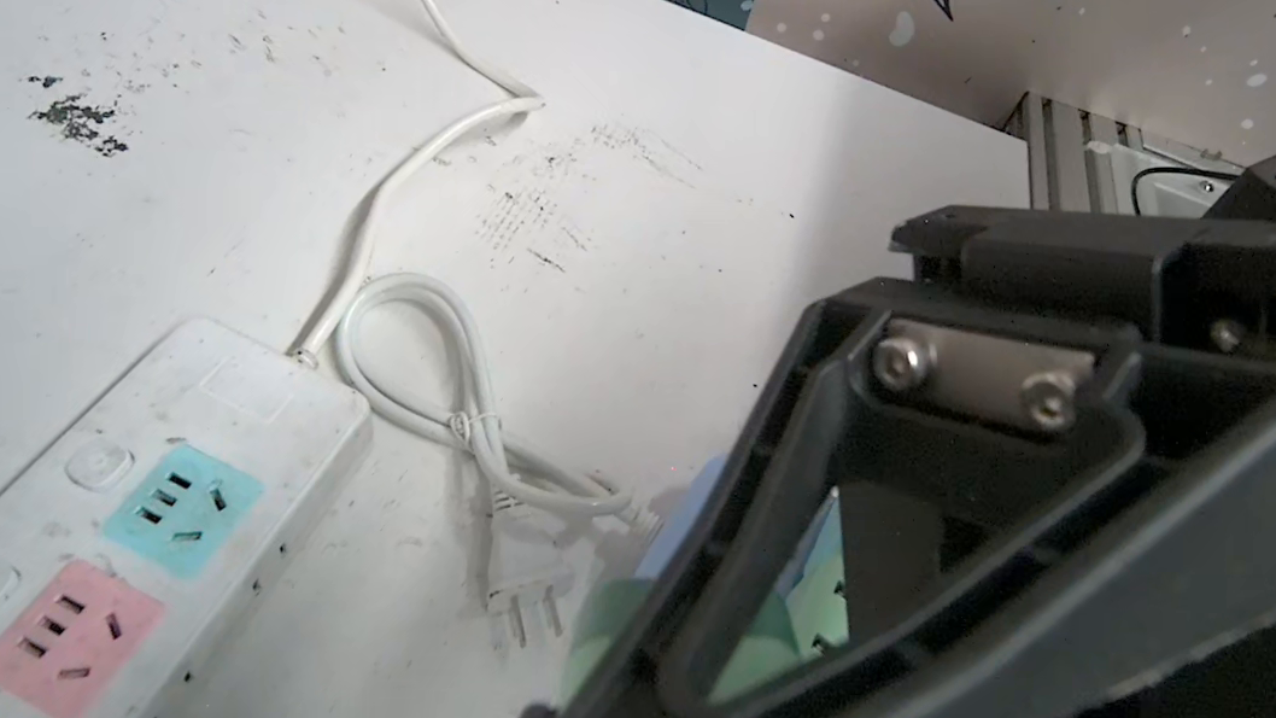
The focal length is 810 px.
<question>In terms of width, is the blue socket block located at (183, 508) smaller than 0.02 m? Reply YES or NO.</question>
<answer>NO</answer>
<question>To put the blue socket block located at (183, 508) where the white plug is, should it go right or left in the photo?</question>
<answer>right</answer>
